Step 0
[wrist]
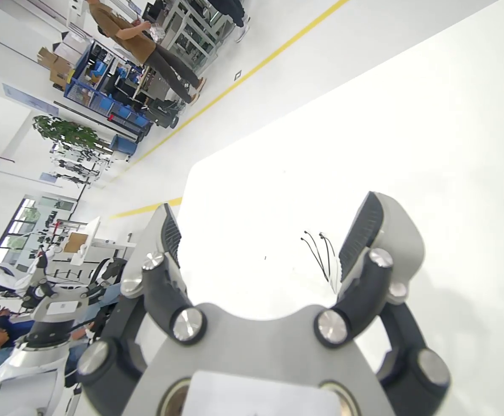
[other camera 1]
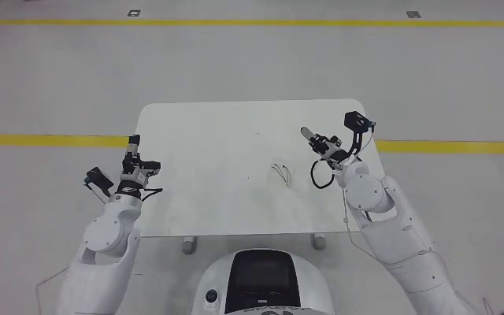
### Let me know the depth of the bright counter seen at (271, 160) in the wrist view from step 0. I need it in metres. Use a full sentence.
The bright counter seen at (271, 160) in the wrist view from step 0 appears at a camera distance of 0.49 metres.

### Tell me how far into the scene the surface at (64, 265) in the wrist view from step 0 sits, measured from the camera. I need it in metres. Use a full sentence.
Relative to the camera, the surface at (64, 265) in the wrist view from step 0 sits at a depth of 2.91 metres.

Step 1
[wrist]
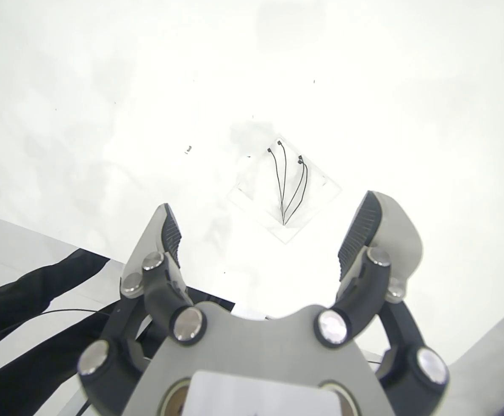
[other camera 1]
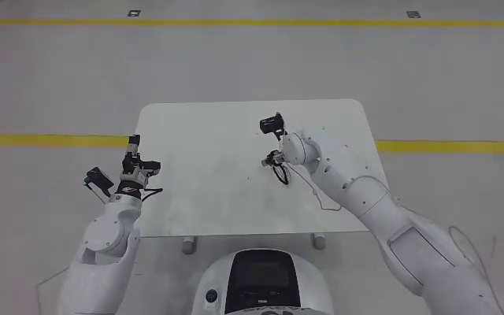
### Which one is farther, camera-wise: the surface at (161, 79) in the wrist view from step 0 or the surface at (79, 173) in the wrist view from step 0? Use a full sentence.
Comparing the surface at (161, 79) in the wrist view from step 0 with the surface at (79, 173) in the wrist view from step 0, the object at greater depth is the surface at (79, 173) in the wrist view from step 0.

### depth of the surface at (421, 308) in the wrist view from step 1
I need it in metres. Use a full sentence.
Seen from the camera, the surface at (421, 308) in the wrist view from step 1 lies at a depth of 0.29 metres.

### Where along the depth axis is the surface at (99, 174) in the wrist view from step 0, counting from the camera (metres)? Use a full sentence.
Along the camera's viewing axis, the surface at (99, 174) in the wrist view from step 0 is 5.85 metres out.

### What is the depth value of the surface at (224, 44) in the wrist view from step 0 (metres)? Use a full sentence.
Along the camera's viewing axis, the surface at (224, 44) in the wrist view from step 0 is 3.04 metres out.

